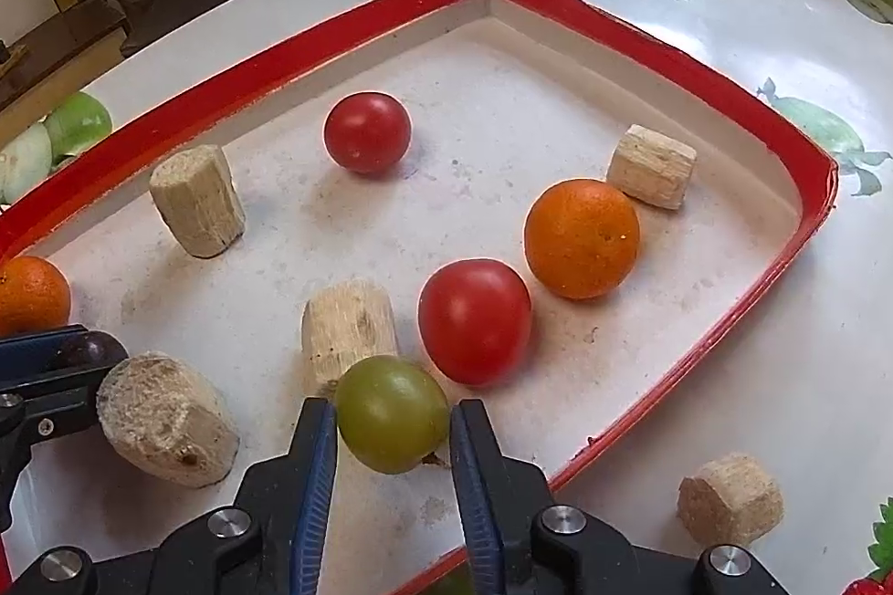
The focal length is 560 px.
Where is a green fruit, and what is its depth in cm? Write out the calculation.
Position in the image: (393, 414)
Opposite edges: (347, 370), (430, 453)
Span in pixels = √((430 - 347)² + (453 - 370)²) = 117 px
Actual span ≈ 2.7 cm
Distance = focal length · actual span / span in pixels = 560 · 2.7 / 117 = 12.9 cm
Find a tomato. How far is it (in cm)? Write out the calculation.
Position in the image: (474, 311)
Opposite edges: (418, 322), (531, 322)
Span in pixels = 531 - 418 = 113 px
Actual span ≈ 3.0 cm
Distance = focal length · actual span / span in pixels = 560 · 3.0 / 113 = 14.9 cm
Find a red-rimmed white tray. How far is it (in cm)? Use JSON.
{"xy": [520, 85], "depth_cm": 23.4}
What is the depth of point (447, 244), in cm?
18.9
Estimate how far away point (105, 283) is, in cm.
20.5
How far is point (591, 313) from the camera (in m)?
0.16
